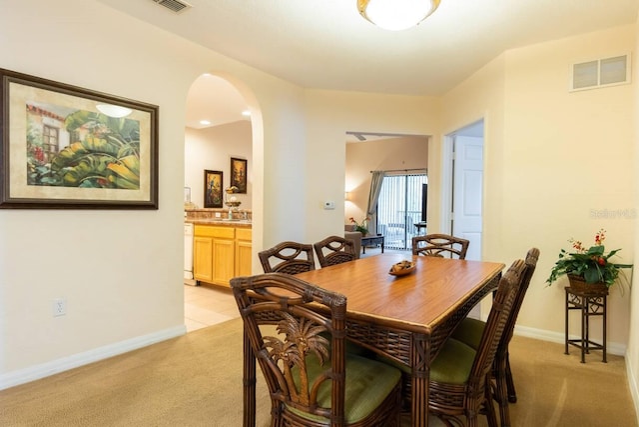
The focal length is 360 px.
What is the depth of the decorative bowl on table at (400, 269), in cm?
200.0
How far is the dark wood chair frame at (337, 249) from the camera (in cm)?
266.6
